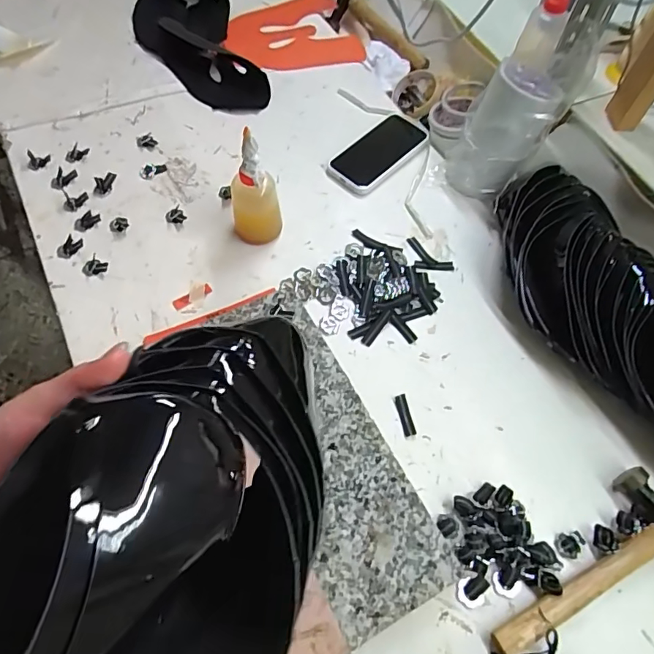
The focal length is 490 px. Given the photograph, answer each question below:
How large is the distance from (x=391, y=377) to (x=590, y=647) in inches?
13.02

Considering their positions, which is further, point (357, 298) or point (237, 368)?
point (357, 298)

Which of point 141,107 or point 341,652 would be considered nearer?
point 341,652

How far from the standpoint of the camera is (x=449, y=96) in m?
0.821

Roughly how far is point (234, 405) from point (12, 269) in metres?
1.552

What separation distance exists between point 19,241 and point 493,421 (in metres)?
1.552

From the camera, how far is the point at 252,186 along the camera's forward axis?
0.612 metres

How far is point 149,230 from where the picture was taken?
27.25 inches

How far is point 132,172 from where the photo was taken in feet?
2.465

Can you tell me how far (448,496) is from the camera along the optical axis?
53.4cm

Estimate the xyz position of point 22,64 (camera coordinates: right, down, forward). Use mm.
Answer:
(-547, -470, 878)

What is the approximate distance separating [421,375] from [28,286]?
133.8 cm

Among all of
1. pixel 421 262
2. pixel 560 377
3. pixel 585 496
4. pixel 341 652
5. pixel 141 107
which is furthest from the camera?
pixel 141 107

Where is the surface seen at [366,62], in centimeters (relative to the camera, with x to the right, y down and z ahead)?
(7.5, -49.5, 91.7)

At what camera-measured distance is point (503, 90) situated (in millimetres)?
636

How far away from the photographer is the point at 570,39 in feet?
2.011

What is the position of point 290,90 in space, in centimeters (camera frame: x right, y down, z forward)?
(-6.4, -41.1, 85.1)

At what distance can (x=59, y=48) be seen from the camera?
2.949 ft

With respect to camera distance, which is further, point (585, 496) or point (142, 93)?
point (142, 93)

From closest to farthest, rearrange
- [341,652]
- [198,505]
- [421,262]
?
[198,505], [341,652], [421,262]

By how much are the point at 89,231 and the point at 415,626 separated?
2.071 feet

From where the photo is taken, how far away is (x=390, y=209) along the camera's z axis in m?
0.726

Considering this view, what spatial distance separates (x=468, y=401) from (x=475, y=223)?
0.276m
